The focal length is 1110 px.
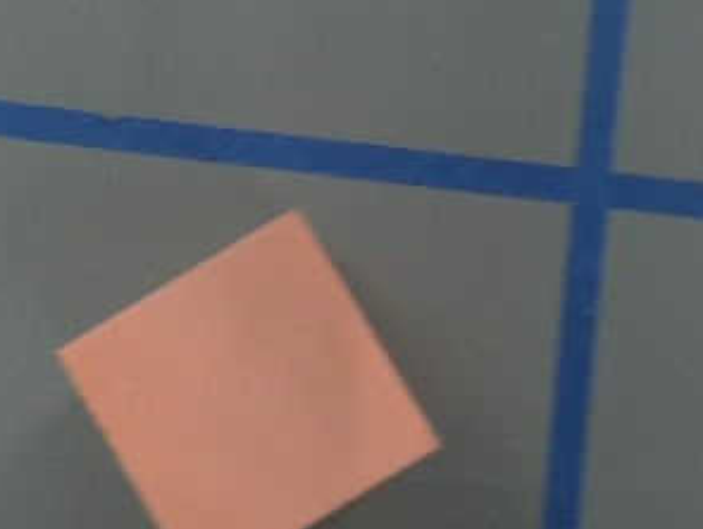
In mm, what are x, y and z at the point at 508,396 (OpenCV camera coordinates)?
(42, 36, 299)

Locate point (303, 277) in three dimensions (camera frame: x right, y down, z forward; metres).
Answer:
(-0.011, 0.003, 0.247)

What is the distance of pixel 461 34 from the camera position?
30.4 centimetres

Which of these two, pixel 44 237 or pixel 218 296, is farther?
pixel 44 237

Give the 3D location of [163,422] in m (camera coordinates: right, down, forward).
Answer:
(-0.042, 0.035, 0.245)

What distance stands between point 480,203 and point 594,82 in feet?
0.149

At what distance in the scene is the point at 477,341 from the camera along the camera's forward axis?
30.0cm

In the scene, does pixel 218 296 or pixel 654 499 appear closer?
pixel 218 296

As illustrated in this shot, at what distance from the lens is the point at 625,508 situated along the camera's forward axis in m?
0.296

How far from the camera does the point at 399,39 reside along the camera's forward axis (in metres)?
0.305

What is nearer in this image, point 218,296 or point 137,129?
point 218,296

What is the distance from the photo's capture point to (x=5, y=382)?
0.302 m

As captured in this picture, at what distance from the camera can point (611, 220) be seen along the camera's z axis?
0.986 ft

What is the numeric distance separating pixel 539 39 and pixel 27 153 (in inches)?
5.68

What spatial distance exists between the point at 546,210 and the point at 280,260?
8.9 cm

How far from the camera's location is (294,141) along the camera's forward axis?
30.4cm

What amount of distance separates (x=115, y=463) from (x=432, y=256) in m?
0.103

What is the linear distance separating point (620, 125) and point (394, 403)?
0.110 meters

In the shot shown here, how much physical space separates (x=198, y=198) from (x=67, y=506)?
0.091 meters

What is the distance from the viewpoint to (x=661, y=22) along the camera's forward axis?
0.995 ft

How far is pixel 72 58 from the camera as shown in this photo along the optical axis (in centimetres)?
30.7
